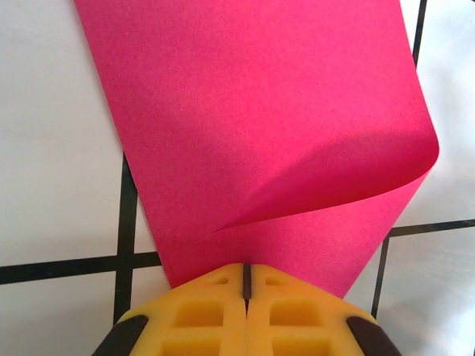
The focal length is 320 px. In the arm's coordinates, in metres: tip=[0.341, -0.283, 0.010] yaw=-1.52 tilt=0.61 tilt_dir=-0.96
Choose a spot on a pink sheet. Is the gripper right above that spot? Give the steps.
Pink sheet: pixel (262, 90)
Going straight down, the gripper lands at: (242, 276)
Gap right in the image ≈ 0.006 m
Gap up in the image ≈ 0.056 m
Image right, in the arm's axes = (cos(yaw), sin(yaw)) = (cos(-1.52), sin(-1.52)) = (0.051, -0.999)
Image up, in the arm's axes = (-sin(yaw), cos(yaw)) = (0.999, 0.051)
Move = gap right × image right + gap up × image up = 0.006 × (0.051, -0.999) + 0.056 × (0.999, 0.051) = (0.056, -0.003) m
Target = tip + move = (0.341, -0.283) + (0.056, -0.003) = (0.397, -0.286) m
Distance to move = √(0.056² + (-0.003)²) = 0.056 m
Lined up (within 0.02 m)? 0.056 ≥ 0.02, so no
